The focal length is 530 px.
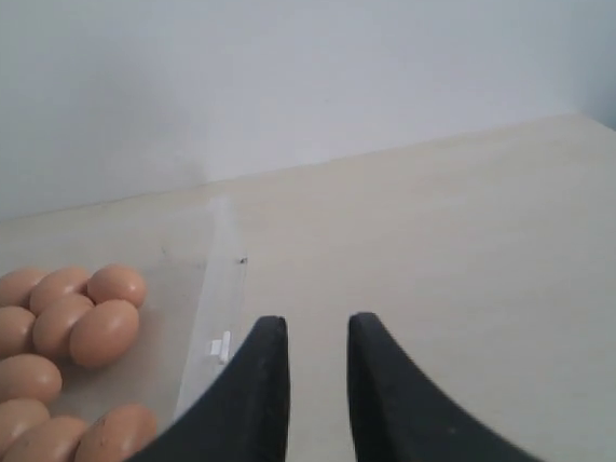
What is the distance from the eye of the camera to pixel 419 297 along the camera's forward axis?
0.446 m

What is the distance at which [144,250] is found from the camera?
0.520 m

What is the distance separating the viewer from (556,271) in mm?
447

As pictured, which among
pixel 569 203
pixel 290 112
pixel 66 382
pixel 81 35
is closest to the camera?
pixel 66 382

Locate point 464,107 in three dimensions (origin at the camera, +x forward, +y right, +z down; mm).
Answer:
(696, 206, -163)

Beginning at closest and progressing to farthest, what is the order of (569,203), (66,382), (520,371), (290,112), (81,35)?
(520,371) → (66,382) → (569,203) → (81,35) → (290,112)

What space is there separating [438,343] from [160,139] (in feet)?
1.470

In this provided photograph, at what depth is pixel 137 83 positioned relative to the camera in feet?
2.093

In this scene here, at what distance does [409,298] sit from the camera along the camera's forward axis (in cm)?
44.7

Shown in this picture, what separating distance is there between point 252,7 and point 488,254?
37.9 cm

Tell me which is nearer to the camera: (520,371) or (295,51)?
(520,371)

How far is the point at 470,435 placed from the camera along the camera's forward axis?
0.238ft

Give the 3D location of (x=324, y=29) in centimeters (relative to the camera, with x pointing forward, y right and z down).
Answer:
(62.6, 1.9, -24.0)

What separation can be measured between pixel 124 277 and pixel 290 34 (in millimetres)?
346

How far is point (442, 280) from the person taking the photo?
46.1 cm

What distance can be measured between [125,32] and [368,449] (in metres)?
0.615

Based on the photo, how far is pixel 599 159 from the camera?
604 millimetres

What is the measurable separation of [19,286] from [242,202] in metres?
0.256

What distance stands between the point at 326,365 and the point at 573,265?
22.8 centimetres

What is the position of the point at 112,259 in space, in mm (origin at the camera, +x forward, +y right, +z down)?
(524, -191, 28)

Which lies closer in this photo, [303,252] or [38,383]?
[38,383]

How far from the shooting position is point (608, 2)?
2.104ft

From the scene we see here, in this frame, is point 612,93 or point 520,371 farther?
point 612,93
